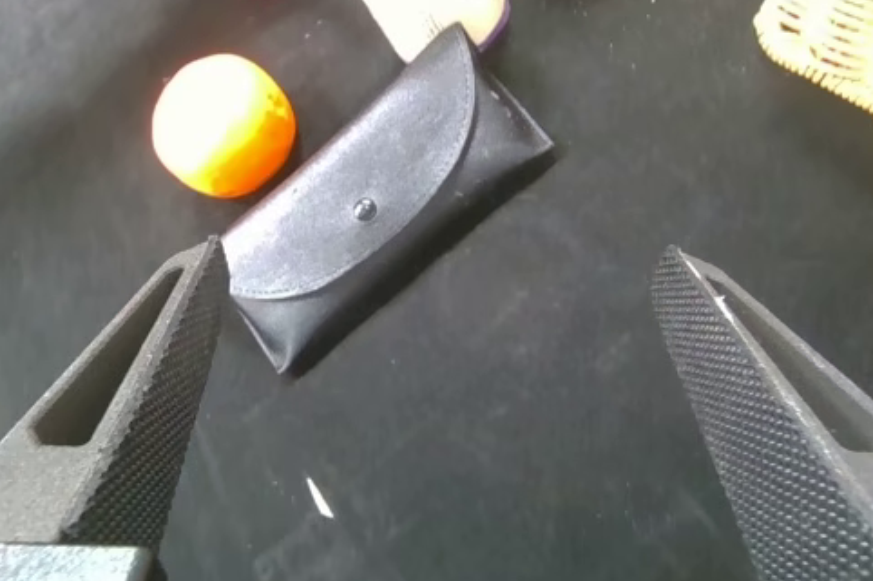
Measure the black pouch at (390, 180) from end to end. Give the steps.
True span: about 15.6 cm
Edges: (239, 307), (503, 86)
Span in pixels = sqrt((503 - 239)^2 + (307 - 86)^2) = 344 px
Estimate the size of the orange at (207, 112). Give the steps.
True span: about 7.4 cm
Edges: (169, 81), (276, 170)
Span in pixels = sqrt((276 - 169)^2 + (170 - 81)^2) = 139 px
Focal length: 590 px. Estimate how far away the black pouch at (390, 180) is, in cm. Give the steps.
Distance from the camera = focal length * true span / span in pixels = 590 * 15.6 / 344 = 26.8 cm
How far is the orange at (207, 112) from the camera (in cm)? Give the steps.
Distance from the camera = focal length * true span / span in pixels = 590 * 7.4 / 139 = 31.4 cm
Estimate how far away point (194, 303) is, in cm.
10.8
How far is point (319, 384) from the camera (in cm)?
27.0
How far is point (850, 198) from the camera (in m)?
0.202
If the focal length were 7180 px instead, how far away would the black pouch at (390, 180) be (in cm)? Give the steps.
Distance from the camera = focal length * true span / span in pixels = 7180 * 15.6 / 344 = 325.6 cm
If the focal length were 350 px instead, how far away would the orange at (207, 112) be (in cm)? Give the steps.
Distance from the camera = focal length * true span / span in pixels = 350 * 7.4 / 139 = 18.6 cm
